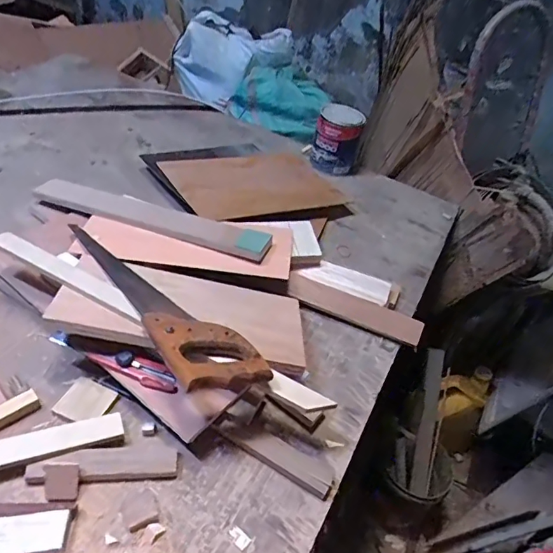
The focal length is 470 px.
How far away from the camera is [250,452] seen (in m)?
0.598

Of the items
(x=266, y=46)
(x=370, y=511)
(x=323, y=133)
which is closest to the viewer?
(x=323, y=133)

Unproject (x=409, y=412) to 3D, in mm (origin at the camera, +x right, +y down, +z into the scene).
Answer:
(338, 347, 1201)

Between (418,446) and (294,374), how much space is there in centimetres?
71.2

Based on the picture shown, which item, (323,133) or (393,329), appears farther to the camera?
(323,133)

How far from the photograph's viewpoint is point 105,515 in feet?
1.726

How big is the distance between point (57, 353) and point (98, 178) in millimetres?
439

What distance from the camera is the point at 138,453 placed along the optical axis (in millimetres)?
582

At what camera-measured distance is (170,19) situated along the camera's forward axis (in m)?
2.132

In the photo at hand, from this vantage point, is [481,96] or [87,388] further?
[481,96]

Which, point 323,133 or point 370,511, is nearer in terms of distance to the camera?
point 323,133

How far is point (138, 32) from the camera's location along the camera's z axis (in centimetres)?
181.0

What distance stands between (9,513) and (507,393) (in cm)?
117.3

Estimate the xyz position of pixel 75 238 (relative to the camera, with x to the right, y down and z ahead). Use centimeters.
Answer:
(-32.9, -6.3, 77.3)

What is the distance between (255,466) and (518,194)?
896 mm

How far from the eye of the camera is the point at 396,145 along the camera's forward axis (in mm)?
1294

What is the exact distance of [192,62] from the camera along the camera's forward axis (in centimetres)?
153.6

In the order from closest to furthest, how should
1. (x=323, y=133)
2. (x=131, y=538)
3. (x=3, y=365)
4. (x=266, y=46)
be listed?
(x=131, y=538) → (x=3, y=365) → (x=323, y=133) → (x=266, y=46)

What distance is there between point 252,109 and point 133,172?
1.572 feet

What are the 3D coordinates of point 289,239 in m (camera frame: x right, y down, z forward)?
(0.023, -0.065, 0.838)

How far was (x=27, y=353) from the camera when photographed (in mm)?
662

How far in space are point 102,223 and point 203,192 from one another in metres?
0.202

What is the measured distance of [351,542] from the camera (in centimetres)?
118.3
